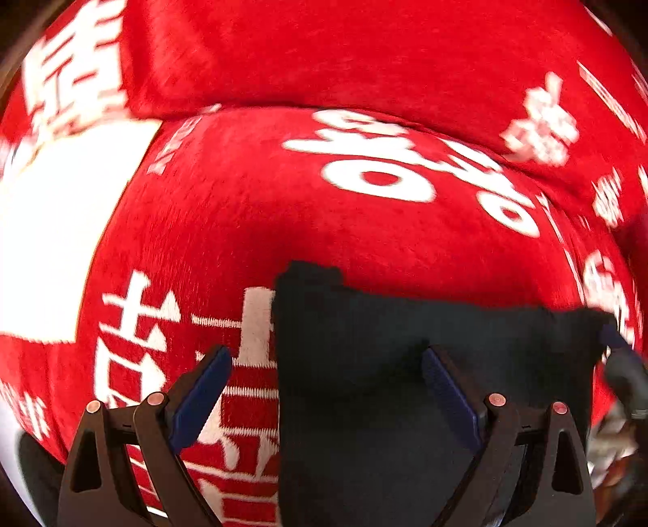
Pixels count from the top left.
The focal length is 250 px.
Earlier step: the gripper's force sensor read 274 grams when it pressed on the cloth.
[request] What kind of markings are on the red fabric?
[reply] It has large white East Asian characters on it.
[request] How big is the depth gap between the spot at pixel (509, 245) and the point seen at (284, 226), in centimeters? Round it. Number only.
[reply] 3
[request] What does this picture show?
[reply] It shows a robot gripper's two dark fingers over a black cloth lying on red fabric with white East Asian characters.
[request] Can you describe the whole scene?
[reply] Soft red fabric with white lettering fills most of the view, with a plain pale patch on the left. A dark, roughly square piece of cloth lies on it towards the bottom. Two dark gripper fingers with blue pads reach in from the lower edge.
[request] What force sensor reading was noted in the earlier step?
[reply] 274 grams
